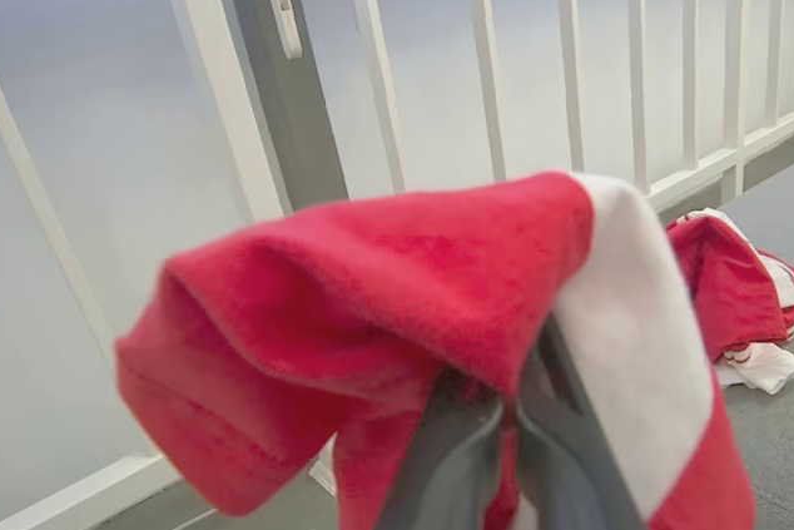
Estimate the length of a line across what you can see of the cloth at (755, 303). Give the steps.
Real span ≈ 15.0 cm
Edges: (727, 217), (782, 386)
Span in the image = √((782 - 727)² + (386 - 217)²) = 178 px
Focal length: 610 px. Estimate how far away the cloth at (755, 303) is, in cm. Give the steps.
Distance from the camera = focal length × real span / span in the image = 610 × 15.0 / 178 = 51.4 cm
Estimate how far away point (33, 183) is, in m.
0.561
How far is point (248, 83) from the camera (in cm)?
90.7
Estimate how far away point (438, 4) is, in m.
1.088
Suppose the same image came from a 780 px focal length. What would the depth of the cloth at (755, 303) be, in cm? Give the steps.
Distance from the camera = focal length × real span / span in the image = 780 × 15.0 / 178 = 65.7 cm
